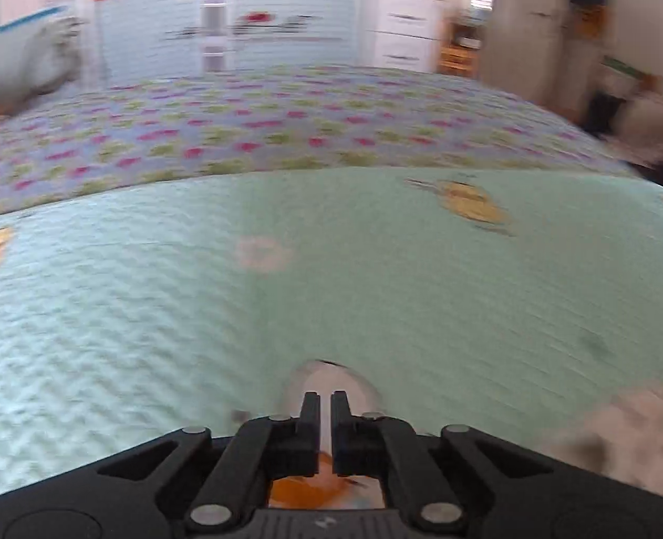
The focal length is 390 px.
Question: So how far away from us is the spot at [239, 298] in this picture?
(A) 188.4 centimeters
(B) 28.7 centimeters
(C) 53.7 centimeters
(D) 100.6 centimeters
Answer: B

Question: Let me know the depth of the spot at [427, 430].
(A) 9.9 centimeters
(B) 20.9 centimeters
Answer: B

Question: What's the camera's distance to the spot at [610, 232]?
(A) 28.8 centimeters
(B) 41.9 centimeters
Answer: B

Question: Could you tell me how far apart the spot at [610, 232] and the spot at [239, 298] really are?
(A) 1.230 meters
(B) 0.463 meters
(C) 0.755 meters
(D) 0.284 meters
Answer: B

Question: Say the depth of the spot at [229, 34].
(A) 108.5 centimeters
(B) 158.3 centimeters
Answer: B

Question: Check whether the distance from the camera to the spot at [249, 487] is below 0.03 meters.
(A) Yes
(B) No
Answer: B

